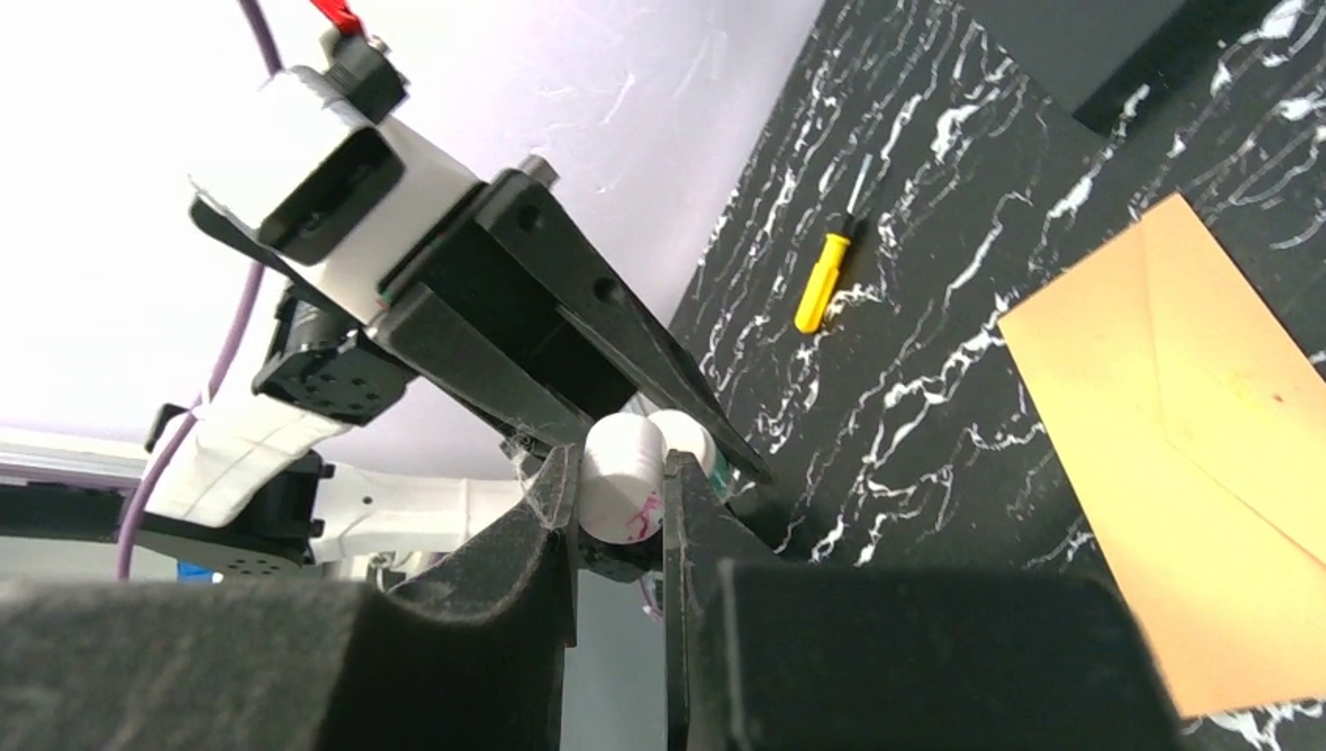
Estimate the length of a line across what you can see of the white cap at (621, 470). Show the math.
Physical size ~ 2.9 cm
Edge pixels: (618, 543), (624, 414)
Size in the image = sqrt((624 - 618)**2 + (543 - 414)**2) = 129 px
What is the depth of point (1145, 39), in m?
0.343
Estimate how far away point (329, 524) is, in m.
0.496
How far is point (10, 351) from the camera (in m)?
0.667
